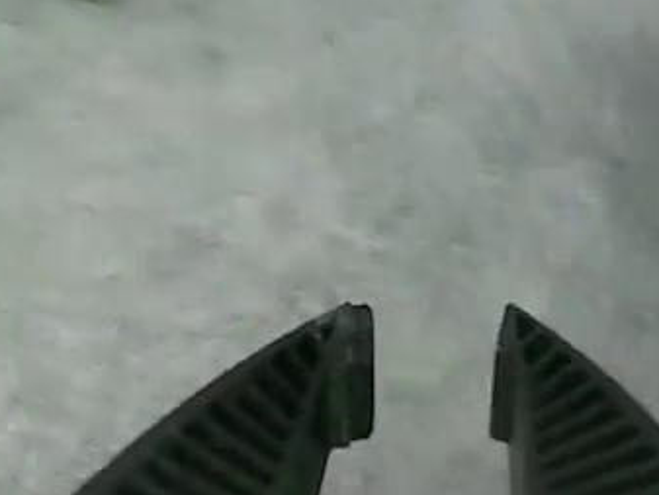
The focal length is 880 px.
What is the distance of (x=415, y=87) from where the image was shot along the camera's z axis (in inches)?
8.04

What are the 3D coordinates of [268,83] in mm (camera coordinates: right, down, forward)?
(-14, -38, 206)

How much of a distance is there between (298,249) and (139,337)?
4.5 centimetres

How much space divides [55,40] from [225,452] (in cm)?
13.4

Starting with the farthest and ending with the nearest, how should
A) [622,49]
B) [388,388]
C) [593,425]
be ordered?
[388,388]
[622,49]
[593,425]

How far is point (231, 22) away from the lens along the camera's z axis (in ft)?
0.665

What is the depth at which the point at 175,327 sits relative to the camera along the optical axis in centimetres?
22.4

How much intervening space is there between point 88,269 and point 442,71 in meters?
0.097

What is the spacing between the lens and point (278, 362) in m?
0.121

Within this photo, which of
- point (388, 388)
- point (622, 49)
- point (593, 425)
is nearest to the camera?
point (593, 425)

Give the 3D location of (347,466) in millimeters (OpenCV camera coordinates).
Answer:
(5, 56, 231)

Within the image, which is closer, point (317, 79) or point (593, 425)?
point (593, 425)

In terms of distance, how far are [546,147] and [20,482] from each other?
0.155m

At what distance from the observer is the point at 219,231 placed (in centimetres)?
21.6

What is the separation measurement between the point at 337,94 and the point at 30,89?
70mm

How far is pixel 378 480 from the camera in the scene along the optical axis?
232 mm

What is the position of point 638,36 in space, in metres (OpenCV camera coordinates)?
(0.072, -0.049, 0.198)

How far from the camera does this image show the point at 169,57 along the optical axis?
0.675 ft

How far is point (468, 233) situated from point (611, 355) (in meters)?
0.049

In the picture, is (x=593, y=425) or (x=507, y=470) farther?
(x=507, y=470)

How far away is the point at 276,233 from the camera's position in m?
0.216

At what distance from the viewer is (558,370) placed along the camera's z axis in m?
0.118
